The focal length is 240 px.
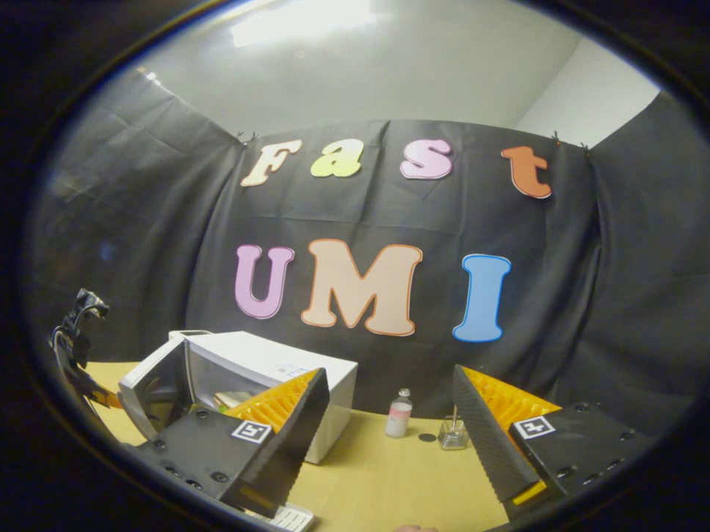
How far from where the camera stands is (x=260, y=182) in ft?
3.061

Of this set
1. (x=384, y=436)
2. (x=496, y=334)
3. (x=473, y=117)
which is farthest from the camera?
(x=473, y=117)

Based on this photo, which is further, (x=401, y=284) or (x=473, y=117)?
(x=473, y=117)

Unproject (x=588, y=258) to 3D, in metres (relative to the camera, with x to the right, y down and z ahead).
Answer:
(0.794, -0.036, 0.514)

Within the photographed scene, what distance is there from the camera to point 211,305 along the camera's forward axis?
33.85 inches

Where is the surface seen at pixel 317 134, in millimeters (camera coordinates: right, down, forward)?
(-195, -681, 927)

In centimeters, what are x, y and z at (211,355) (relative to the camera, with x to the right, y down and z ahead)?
(-35.9, 23.8, 45.7)

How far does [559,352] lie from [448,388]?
0.415m

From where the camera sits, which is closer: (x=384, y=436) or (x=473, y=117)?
(x=384, y=436)

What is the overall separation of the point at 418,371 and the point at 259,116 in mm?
2472

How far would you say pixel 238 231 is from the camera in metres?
0.910

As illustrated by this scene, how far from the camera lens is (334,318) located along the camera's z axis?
0.746m

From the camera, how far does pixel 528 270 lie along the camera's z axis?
1.967ft

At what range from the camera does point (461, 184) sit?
0.703 metres

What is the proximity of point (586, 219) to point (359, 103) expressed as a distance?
189.7 cm

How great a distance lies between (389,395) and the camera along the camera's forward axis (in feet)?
2.161

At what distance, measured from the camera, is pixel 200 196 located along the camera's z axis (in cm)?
87.3

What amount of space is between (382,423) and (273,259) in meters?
0.746

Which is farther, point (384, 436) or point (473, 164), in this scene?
point (473, 164)

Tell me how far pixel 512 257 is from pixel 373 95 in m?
1.818

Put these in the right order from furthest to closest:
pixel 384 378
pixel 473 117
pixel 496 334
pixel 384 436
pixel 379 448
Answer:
1. pixel 473 117
2. pixel 384 378
3. pixel 496 334
4. pixel 384 436
5. pixel 379 448

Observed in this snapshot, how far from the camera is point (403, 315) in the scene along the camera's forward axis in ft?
2.256

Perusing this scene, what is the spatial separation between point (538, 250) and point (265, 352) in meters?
0.899
